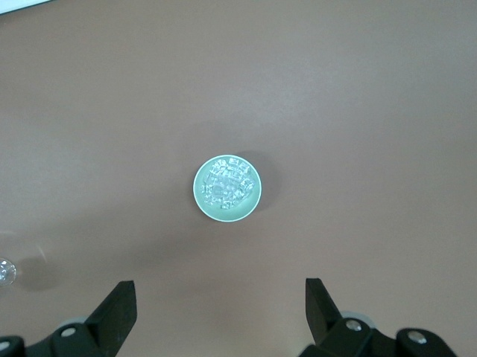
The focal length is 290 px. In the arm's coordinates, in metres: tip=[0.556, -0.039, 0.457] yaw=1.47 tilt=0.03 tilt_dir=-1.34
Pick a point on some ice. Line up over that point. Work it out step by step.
Ice: pixel (226, 184)
Where the gripper would land: (238, 182)
Offset right in the image ~ -0.026 m
Offset up in the image ~ -0.006 m
Image right, in the arm's axes = (cos(yaw), sin(yaw)) = (cos(1.47), sin(1.47)) = (0.101, 0.995)
Image up, in the arm's axes = (-sin(yaw), cos(yaw)) = (-0.995, 0.101)
Move = offset right * image right + offset up * image up = -0.026 * (0.101, 0.995) + (-0.006) * (-0.995, 0.101) = (0.003, -0.026) m
New position = tip + move = (0.556, -0.039) + (0.003, -0.026) = (0.559, -0.065) m
Distance to move = sqrt(0.003**2 + (-0.026)**2) = 0.026 m
Lined up already (within 0.02 m)? 0.026 >= 0.02, so no
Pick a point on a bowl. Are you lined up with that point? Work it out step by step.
Bowl: pixel (203, 201)
Where the gripper would land: (238, 182)
Offset right in the image ~ -0.073 m
Offset up in the image ~ -0.037 m
Image right, in the arm's axes = (cos(yaw), sin(yaw)) = (cos(1.47), sin(1.47)) = (0.101, 0.995)
Image up, in the arm's axes = (-sin(yaw), cos(yaw)) = (-0.995, 0.101)
Move = offset right * image right + offset up * image up = -0.073 * (0.101, 0.995) + (-0.037) * (-0.995, 0.101) = (0.029, -0.076) m
New position = tip + move = (0.556, -0.039) + (0.029, -0.076) = (0.585, -0.115) m
Distance to move = sqrt(0.029**2 + (-0.076)**2) = 0.081 m
Lined up (within 0.02 m)? 0.081 >= 0.02, so no
